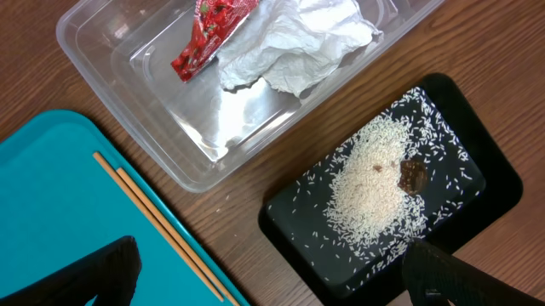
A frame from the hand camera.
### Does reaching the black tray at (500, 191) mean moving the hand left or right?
right

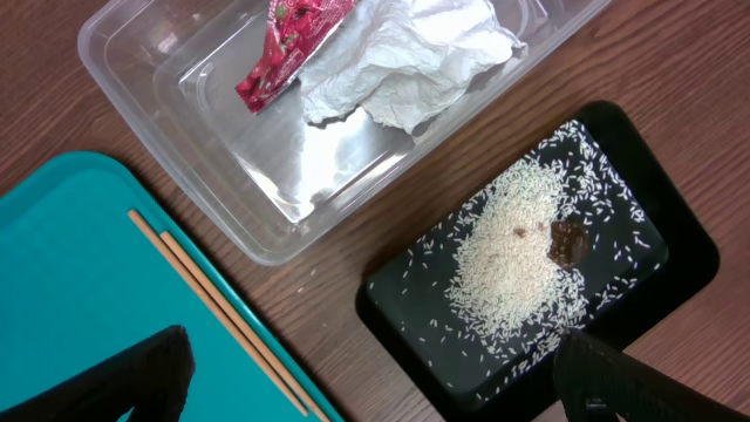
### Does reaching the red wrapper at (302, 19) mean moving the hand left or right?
left

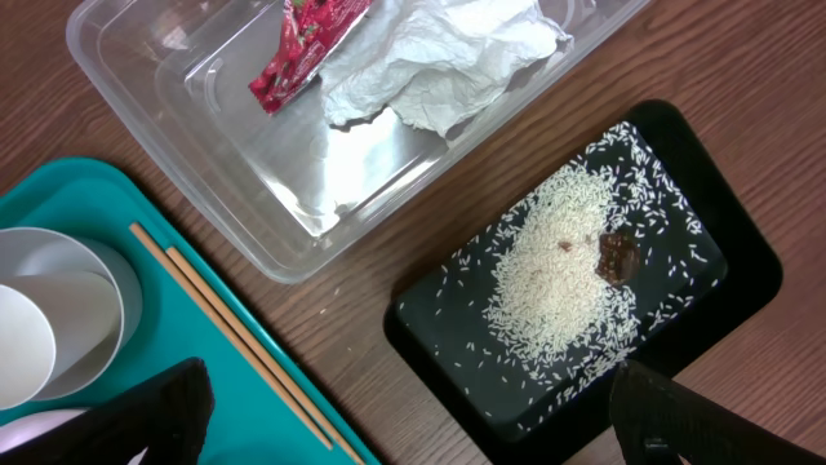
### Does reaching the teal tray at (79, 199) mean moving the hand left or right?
left

